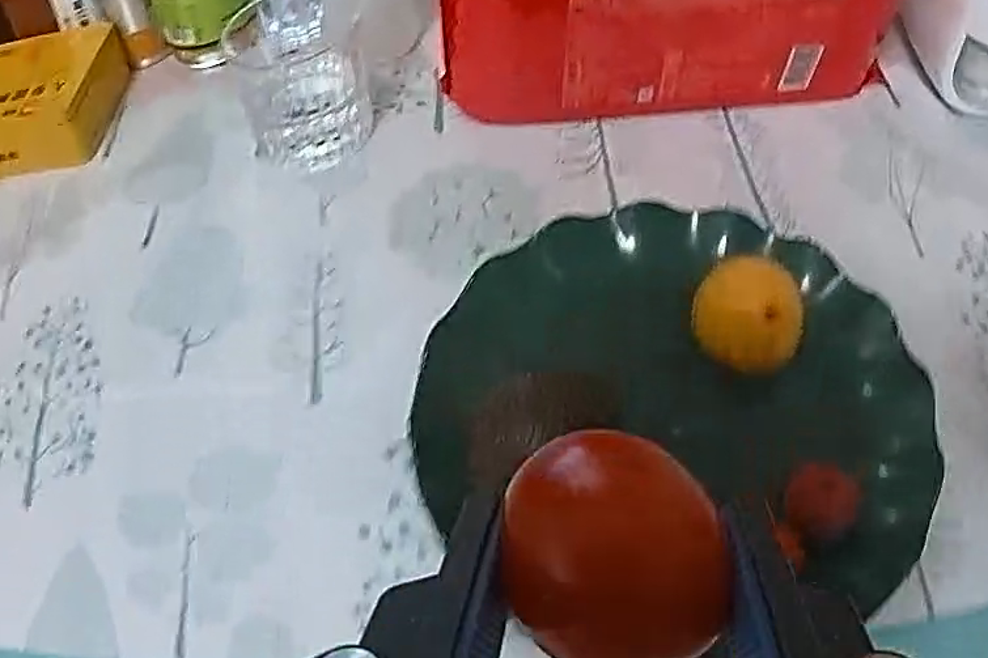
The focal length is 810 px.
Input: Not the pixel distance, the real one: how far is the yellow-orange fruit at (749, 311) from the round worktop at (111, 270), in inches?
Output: 14.1 in
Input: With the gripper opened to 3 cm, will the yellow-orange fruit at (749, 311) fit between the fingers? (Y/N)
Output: N
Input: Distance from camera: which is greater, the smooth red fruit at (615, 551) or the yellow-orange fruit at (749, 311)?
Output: the yellow-orange fruit
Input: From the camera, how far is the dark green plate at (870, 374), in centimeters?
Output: 38.3 cm
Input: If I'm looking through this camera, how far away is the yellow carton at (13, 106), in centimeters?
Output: 42.3 cm
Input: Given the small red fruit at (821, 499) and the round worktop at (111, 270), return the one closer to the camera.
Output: the small red fruit
